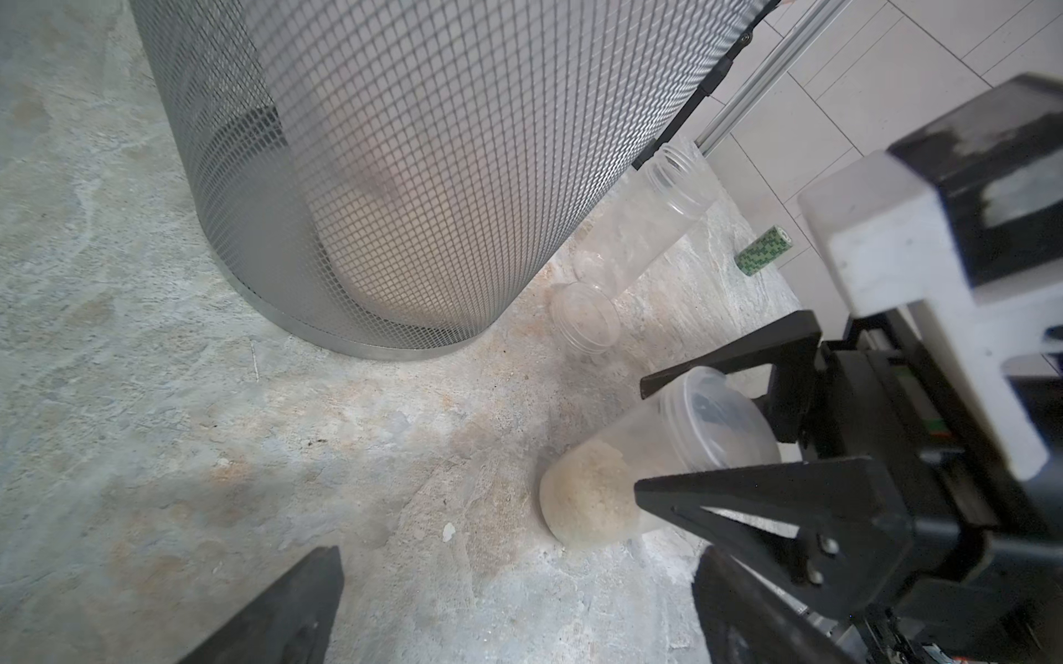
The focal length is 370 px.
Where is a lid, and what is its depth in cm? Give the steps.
Position in the image: (581, 307)
Edges: (560, 292), (612, 344)
Span in pixels = √((612 - 560)² + (344 - 292)²) = 74 px
Actual span ≈ 6.5 cm
Depth = focal length × actual span / span in pixels = 370 × 6.5 / 74 = 32.5 cm
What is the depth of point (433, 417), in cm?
22.8
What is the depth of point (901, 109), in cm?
60.7
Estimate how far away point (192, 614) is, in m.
0.145
